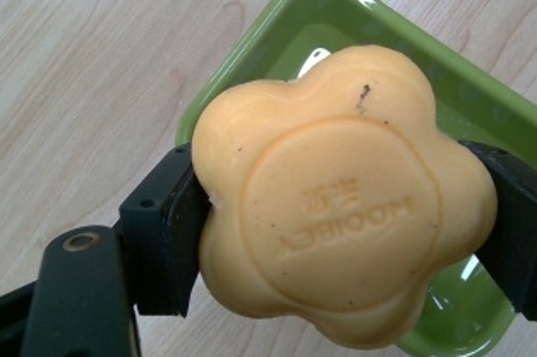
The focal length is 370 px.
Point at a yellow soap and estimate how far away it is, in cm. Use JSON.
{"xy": [354, 198], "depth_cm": 6.2}
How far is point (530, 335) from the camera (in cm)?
15.0
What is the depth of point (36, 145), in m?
0.168
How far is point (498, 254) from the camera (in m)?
0.075
